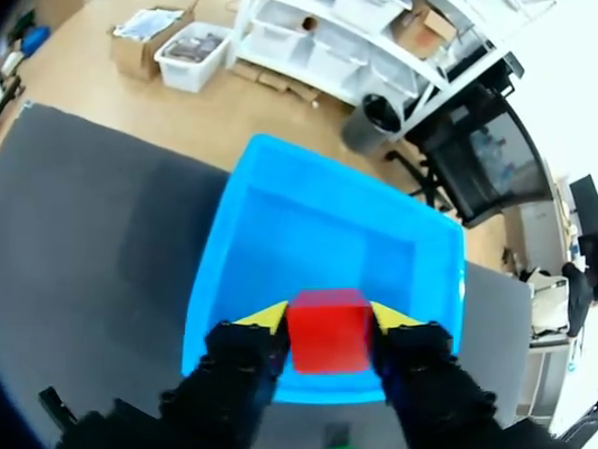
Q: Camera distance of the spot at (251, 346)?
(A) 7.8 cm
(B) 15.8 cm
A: (A)
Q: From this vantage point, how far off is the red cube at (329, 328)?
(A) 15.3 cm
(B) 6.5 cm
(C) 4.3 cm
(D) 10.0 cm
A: (D)
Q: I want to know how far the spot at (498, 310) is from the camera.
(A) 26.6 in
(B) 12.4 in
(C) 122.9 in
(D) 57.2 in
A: (B)
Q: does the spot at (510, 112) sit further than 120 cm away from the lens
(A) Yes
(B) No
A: (B)
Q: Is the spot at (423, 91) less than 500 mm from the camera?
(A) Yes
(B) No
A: (B)
